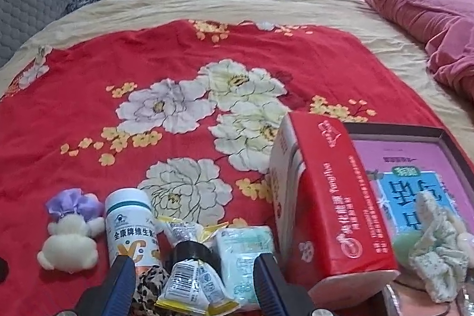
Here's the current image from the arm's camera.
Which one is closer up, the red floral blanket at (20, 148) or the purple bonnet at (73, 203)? The purple bonnet, I think.
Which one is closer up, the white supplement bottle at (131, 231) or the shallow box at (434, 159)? The white supplement bottle, I think.
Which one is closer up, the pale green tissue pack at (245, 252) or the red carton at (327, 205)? The red carton, I think.
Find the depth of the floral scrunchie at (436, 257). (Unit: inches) 7.3 in.
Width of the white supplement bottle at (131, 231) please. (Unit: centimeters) It measures about 4.8 cm.
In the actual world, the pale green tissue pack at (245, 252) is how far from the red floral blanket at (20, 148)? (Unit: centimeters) My estimate is 38.6 cm.
